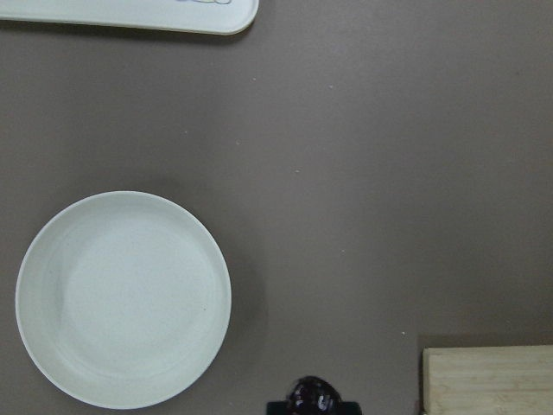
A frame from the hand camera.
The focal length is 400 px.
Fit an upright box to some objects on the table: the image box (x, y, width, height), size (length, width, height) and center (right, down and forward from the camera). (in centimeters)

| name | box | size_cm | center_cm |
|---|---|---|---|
| white round plate | [16, 191, 215, 218] | [19.4, 19.2, 2.9] | [-14.2, 8.6, 38.6] |

